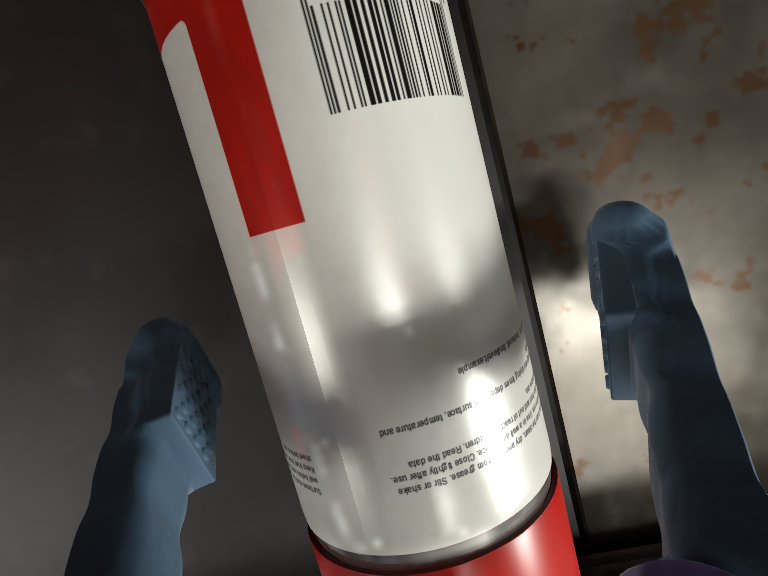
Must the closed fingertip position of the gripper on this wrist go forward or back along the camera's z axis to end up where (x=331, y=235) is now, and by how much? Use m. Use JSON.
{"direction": "back", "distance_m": 0.043}

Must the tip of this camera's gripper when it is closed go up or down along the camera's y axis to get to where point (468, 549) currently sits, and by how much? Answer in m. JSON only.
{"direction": "down", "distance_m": 0.048}

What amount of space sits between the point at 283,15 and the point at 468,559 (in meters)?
0.107

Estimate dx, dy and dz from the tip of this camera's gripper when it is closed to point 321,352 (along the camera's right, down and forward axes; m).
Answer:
(-0.013, 0.007, -0.037)

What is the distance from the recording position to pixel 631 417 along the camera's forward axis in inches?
6.28

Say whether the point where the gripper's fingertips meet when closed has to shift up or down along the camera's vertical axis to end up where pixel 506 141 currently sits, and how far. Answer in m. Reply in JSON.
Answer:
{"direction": "up", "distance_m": 0.048}

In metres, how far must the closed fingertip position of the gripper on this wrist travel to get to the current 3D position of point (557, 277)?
0.055

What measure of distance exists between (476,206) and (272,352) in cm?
5.1

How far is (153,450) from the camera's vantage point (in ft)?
0.330

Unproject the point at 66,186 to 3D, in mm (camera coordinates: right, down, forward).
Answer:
(-102, -32, 165)

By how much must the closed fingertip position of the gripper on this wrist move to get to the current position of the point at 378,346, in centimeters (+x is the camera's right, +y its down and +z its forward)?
(-0.2, 0.6, -4.0)

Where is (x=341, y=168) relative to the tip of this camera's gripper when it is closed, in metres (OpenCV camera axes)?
(-0.009, -0.026, -0.045)

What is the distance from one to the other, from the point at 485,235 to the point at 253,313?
0.166 ft

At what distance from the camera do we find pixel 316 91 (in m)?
0.089

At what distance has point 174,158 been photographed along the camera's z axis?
160mm

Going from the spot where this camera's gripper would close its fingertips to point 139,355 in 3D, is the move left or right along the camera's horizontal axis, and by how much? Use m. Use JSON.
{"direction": "left", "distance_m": 0.060}

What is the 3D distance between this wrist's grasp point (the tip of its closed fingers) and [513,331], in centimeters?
3.7

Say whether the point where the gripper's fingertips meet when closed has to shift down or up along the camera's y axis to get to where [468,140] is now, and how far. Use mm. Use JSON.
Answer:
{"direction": "up", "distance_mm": 35}

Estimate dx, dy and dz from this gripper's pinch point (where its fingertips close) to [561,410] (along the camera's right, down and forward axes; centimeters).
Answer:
(5.5, 3.3, 2.6)

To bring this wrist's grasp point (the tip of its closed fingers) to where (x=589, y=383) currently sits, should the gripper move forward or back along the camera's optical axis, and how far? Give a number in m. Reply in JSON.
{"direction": "forward", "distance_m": 0.023}
